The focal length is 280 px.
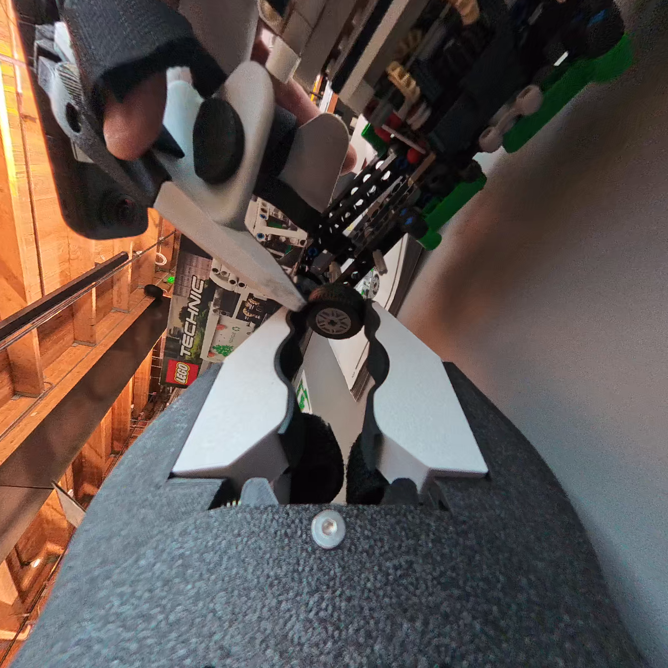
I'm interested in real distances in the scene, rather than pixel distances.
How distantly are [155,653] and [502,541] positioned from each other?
2.15 inches

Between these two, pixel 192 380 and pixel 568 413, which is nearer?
pixel 568 413

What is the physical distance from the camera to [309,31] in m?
0.09

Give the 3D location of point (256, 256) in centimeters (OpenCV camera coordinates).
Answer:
(-2.9, -2.9, 10.5)

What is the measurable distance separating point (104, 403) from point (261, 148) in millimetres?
5458

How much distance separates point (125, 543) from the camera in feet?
0.17

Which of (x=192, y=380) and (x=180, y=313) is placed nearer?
(x=180, y=313)

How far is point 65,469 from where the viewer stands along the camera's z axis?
132.33 inches

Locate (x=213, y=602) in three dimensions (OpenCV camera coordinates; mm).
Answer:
(-18, 40, 42)

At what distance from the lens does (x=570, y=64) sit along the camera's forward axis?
0.277 feet

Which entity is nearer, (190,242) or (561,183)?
(561,183)

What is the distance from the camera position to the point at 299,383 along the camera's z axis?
41.1 centimetres

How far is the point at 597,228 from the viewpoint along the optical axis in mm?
90

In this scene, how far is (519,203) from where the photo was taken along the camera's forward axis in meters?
0.12

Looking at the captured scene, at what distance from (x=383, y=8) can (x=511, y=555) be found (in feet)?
0.43

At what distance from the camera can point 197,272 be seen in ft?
1.14

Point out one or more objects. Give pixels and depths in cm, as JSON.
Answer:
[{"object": "light wheel", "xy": [336, 316], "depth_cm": 13.8}]

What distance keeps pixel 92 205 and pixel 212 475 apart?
0.18 meters
